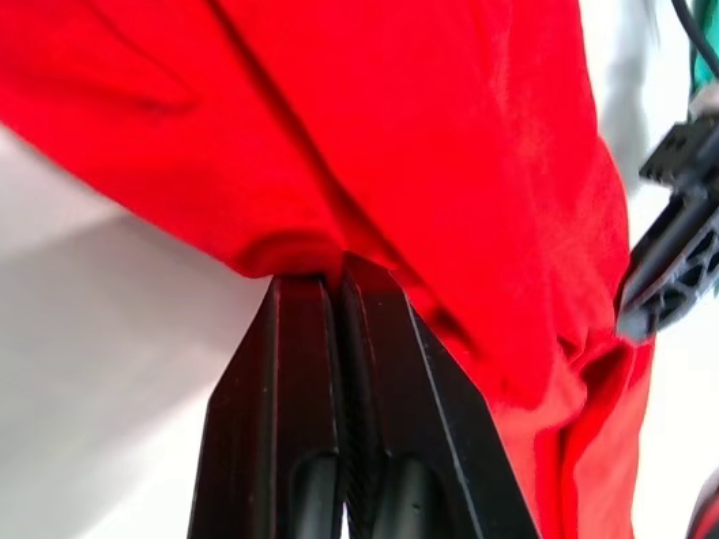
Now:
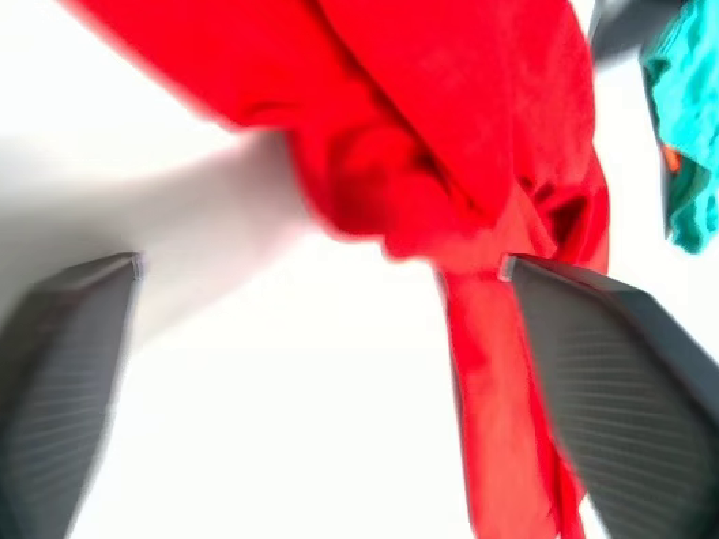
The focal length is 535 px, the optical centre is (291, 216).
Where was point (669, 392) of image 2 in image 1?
on the gripper
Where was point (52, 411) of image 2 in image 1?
on the gripper
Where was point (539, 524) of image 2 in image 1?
out of view
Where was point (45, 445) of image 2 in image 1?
on the gripper
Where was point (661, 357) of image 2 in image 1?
on the gripper
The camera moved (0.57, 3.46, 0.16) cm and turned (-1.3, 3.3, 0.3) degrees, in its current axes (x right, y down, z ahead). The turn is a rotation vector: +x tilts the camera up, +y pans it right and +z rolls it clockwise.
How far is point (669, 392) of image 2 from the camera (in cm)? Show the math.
Same point in image 1: it moves with the camera, so can't triangulate
Depth by eye ~ 6.2 cm
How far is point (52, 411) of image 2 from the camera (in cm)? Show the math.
Same point in image 1: it moves with the camera, so can't triangulate
Depth by eye ~ 6.4 cm
